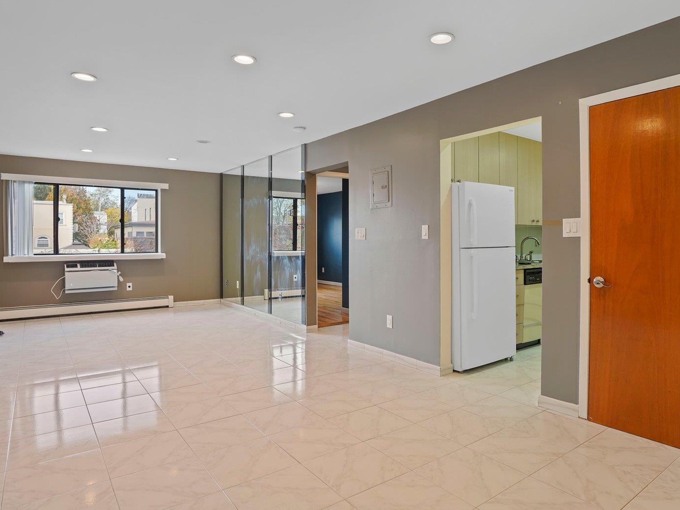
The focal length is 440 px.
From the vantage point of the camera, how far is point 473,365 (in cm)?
390

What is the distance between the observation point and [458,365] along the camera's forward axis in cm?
387

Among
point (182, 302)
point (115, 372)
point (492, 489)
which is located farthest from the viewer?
point (182, 302)

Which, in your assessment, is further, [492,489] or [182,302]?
[182,302]

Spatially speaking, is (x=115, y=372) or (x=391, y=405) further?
(x=115, y=372)

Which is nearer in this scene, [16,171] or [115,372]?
[115,372]

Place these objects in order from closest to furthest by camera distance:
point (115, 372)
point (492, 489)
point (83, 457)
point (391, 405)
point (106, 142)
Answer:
point (492, 489)
point (83, 457)
point (391, 405)
point (115, 372)
point (106, 142)

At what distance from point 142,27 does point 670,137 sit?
3.08 metres

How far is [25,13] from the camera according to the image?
8.15ft

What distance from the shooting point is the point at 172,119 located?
4.62 m

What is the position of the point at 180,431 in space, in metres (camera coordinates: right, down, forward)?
(-0.96, 1.07, 2.81)

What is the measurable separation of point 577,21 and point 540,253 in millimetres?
3717

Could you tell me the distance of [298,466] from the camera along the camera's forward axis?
2329mm

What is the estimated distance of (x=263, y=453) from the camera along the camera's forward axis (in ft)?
8.16

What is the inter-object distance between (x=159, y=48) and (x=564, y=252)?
2.97 m

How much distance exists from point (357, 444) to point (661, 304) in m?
1.90

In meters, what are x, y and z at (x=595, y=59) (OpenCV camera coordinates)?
(1.62, -1.24, 2.65)

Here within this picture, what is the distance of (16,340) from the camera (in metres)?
5.44

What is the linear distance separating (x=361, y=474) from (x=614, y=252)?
1960 millimetres

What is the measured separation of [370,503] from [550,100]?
8.81 feet

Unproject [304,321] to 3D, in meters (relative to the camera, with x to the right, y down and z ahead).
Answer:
(-0.44, 0.86, 5.84)

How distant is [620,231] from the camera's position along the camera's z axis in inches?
101

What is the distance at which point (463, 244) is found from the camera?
384 centimetres
